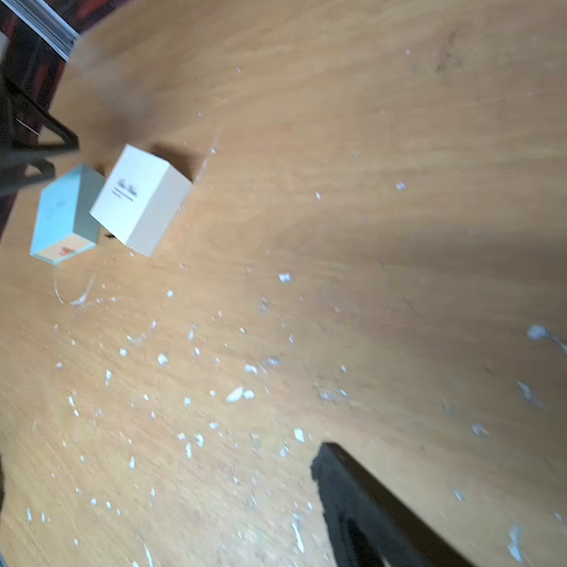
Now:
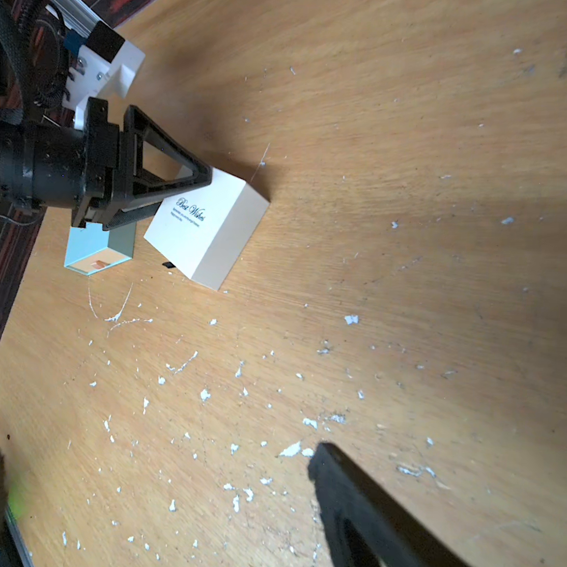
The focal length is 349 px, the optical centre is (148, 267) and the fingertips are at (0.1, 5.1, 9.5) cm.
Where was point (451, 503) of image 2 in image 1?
[359, 415]
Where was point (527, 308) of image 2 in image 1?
[413, 253]
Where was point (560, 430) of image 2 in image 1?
[436, 345]
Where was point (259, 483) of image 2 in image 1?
[208, 428]
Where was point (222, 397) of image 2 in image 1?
[177, 359]
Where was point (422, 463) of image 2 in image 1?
[338, 387]
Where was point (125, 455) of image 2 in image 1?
[89, 425]
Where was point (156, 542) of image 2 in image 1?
[117, 499]
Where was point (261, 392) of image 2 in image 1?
[211, 348]
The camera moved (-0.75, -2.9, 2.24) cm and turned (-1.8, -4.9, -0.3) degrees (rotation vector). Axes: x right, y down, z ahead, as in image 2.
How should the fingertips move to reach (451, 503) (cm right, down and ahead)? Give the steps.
Same point in image 1: (359, 415)
Lens distortion: small
Corrected for the turn = (359, 415) rotated by (1.8, 4.9, 0.3) degrees = (398, 412)
Disparity in y = 412 - 503 = -91 px
Pixels from centre = 412 - 267 = 145 px
Depth = (focal length * move down - pixels from centre * move ahead) / disparity = (349 * (-2.9) - 145 * 2.24) / (-91) = (-1012.1 - 324.8) / (-91) = -1336.9 / (-91) = 14.7 cm
Right of the camera: about 12.8 cm
Down from the camera: about 9.3 cm
Offset = (right, down, depth) - fingertips = (12.8, 9.3, 14.7) - (0.1, 5.1, 9.5) = (12.7, 4.2, 5.2) cm
Would closing now pinch that exact spot? no
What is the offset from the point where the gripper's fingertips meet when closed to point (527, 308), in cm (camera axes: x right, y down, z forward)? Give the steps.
Same point in image 1: (413, 253)
Lens distortion: small
Corrected for the turn = (413, 253) rotated by (1.8, 4.9, 0.3) degrees = (464, 242)
Disparity in y = 242 - 308 = -66 px
Pixels from centre = 242 - 267 = -25 px
Depth = (focal length * move down - pixels from centre * move ahead) / disparity = (349 * (-2.9) - (-25) * 2.24) / (-66) = (-1012.1 - (-56)) / (-66) = -956.1 / (-66) = 14.5 cm
Right of the camera = (x - centre x) * depth / focal length = (527 - 148) * 14.5 / 349 = 15.7 cm
Down from the camera = (y - centre y) * depth / focal length = (308 - 267) * 14.5 / 349 = 1.7 cm
Offset = (right, down, depth) - fingertips = (15.7, 1.7, 14.5) - (0.1, 5.1, 9.5) = (15.6, -3.4, 5.0) cm
Would closing now pinch that exact spot? no
